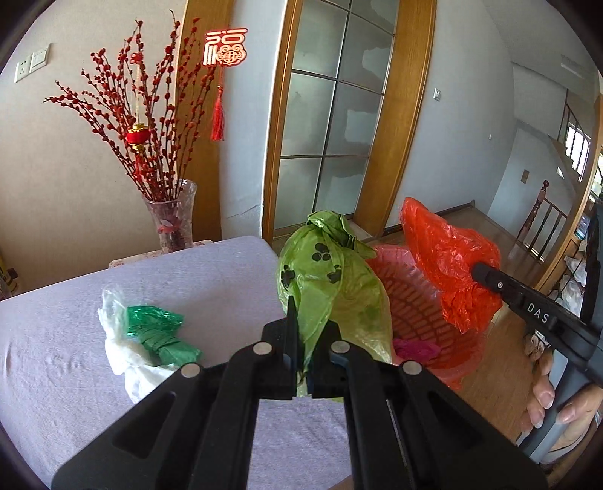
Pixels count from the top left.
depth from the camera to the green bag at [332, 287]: 10.7cm
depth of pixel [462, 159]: 193.9cm
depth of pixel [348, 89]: 118.4cm
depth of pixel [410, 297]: 47.4cm
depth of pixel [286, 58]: 64.9cm
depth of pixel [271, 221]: 108.9cm
